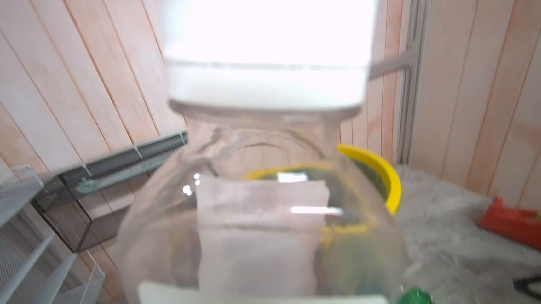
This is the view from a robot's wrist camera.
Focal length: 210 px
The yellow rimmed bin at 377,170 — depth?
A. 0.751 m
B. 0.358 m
B
